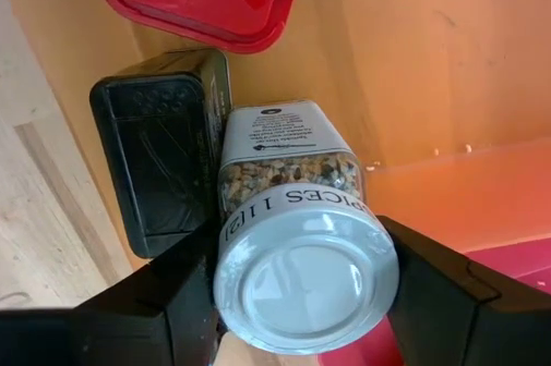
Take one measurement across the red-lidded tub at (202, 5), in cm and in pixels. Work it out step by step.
Actual span: about 4.1 cm
Opposite edges: (127, 18), (288, 18)
Apparent span = 288 - 127 = 161 px
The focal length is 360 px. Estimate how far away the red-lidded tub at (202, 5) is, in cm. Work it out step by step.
Distance from the camera = focal length * actual span / apparent span = 360 * 4.1 / 161 = 9.2 cm
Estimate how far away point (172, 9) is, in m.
0.087
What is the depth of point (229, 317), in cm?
8.6
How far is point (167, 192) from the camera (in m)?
0.106
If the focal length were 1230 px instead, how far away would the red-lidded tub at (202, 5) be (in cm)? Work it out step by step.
Distance from the camera = focal length * actual span / apparent span = 1230 * 4.1 / 161 = 31.3 cm
